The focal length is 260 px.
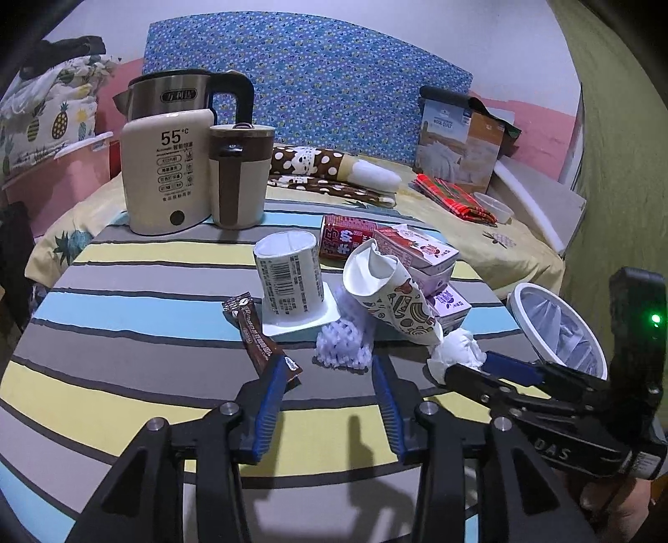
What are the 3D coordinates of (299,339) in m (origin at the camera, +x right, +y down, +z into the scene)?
(-0.026, 0.036, 0.197)

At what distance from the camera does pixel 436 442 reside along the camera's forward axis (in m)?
0.06

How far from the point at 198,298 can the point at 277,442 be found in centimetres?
14.6

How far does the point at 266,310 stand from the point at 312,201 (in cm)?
53.1

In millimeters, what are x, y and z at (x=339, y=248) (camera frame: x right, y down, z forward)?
(8, -48, 277)

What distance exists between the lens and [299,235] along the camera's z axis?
7.43 inches

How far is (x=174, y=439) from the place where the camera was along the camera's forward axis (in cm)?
6.2

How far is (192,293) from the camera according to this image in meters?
0.21

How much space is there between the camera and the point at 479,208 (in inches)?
33.00

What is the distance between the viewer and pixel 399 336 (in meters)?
0.22

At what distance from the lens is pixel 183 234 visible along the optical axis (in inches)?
11.47

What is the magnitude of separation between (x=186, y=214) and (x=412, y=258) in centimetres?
28.2

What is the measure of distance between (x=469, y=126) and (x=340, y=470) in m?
1.36

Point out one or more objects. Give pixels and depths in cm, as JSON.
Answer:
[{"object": "quilt pack", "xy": [459, 142], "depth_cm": 100.4}, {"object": "brown sachet wrapper", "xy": [261, 341], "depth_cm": 18.3}, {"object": "red can", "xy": [347, 236], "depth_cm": 27.2}, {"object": "red checked cloth", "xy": [455, 196], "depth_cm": 91.4}, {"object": "kettle", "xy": [167, 176], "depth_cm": 24.1}, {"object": "spotted blanket", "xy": [330, 176], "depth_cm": 71.0}]

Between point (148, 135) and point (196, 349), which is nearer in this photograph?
point (196, 349)

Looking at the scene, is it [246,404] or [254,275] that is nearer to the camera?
[246,404]

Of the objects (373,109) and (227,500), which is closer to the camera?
(227,500)

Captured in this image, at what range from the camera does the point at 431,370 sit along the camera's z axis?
190 mm
